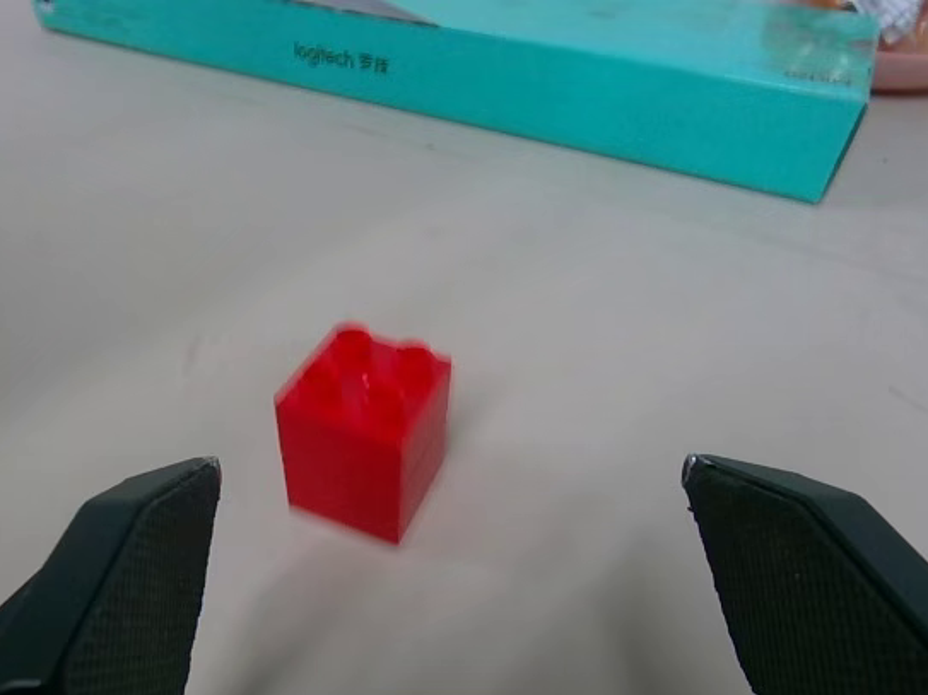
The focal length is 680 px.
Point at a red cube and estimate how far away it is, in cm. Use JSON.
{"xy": [363, 434], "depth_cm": 13.1}
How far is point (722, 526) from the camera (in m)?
0.091
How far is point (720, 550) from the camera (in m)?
0.092
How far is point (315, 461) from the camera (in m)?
0.142
